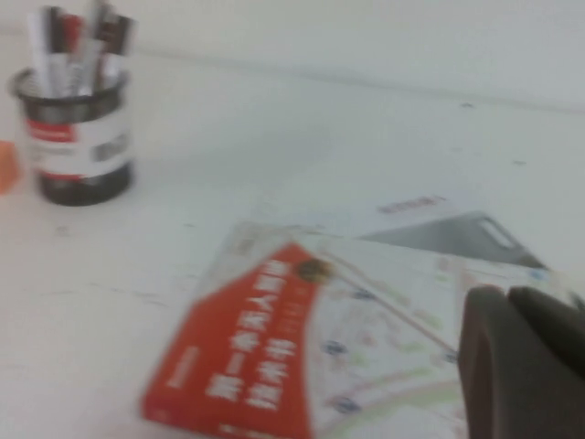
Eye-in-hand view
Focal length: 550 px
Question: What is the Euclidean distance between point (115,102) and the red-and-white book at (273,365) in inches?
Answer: around 11.1 inches

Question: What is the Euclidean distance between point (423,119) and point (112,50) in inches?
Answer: around 14.9 inches

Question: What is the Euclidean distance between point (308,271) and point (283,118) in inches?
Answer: around 12.5 inches

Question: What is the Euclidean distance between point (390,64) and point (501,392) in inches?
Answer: around 28.5 inches

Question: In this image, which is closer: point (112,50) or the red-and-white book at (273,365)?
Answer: the red-and-white book at (273,365)

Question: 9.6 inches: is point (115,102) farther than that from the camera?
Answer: yes

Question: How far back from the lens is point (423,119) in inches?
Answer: around 26.8 inches

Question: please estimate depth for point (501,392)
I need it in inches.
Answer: around 3.0 inches

